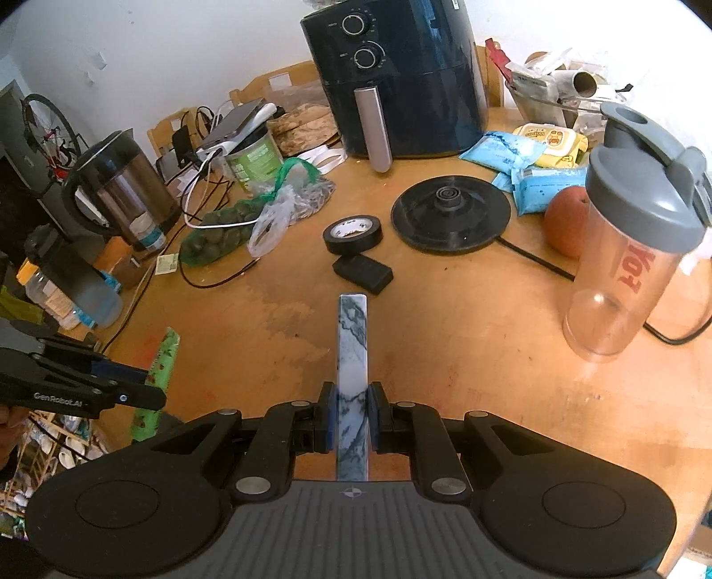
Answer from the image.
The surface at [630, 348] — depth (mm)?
Somewhere near 223 mm.
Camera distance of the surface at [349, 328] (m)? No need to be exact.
The camera is 0.13 m from the surface at [349, 328].
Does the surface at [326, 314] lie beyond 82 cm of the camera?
no
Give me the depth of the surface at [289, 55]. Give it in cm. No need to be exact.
90 cm from the camera.
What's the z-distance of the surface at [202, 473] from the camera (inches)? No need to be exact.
Roughly 2 in from the viewpoint.
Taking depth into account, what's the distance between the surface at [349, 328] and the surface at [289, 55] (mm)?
~1196 mm
